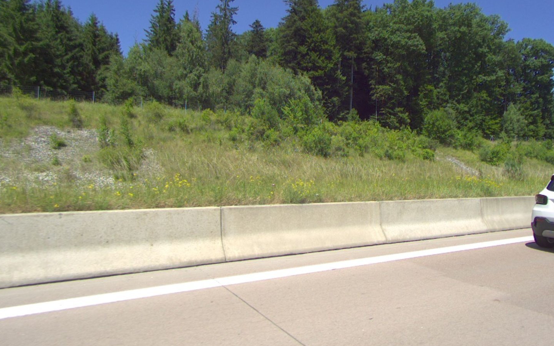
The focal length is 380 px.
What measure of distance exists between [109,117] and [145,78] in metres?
13.0

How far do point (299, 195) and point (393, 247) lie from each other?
6.46 ft

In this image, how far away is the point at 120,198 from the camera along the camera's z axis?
5.74m

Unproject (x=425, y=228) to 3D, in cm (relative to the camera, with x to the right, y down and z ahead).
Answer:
(326, 117, 843)

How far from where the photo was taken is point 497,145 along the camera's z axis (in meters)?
64.4

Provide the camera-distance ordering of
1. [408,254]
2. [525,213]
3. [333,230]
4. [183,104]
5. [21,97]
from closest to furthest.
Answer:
[525,213]
[408,254]
[333,230]
[21,97]
[183,104]

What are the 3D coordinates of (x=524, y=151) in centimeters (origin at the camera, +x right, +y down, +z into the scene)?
(4588, -393, 7097)

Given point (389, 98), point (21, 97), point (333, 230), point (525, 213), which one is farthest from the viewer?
point (389, 98)

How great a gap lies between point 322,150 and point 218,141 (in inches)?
477

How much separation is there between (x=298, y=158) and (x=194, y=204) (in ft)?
108

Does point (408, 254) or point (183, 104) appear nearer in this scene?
point (408, 254)

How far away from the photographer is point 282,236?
6.62 metres

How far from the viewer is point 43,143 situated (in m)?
29.6

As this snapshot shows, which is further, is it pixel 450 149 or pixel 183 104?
pixel 450 149

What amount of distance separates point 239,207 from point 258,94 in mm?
48461

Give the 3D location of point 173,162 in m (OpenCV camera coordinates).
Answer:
(-8.51, -0.81, 31.29)

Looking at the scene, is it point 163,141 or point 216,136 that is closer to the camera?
point 163,141

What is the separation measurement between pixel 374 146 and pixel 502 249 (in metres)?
42.8

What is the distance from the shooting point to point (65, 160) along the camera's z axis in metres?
28.1

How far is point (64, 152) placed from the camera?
2911 centimetres

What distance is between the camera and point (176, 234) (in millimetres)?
5725

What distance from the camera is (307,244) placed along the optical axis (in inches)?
265

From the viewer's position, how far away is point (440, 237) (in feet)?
26.4
